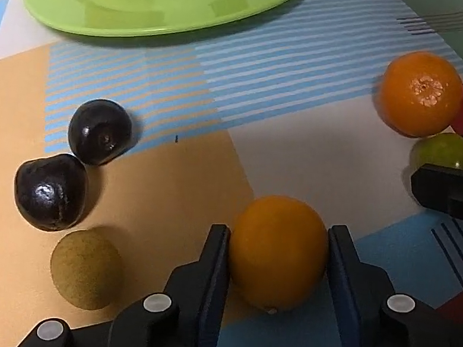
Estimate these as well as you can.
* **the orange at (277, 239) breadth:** 3.0 centimeters.
